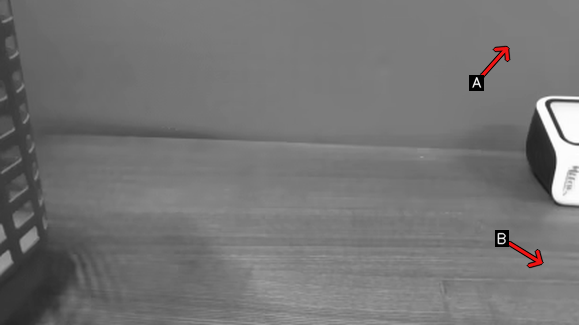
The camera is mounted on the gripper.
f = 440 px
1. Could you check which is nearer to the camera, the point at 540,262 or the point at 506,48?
The point at 540,262.
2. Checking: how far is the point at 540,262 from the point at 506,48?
Approximately 11.8 in.
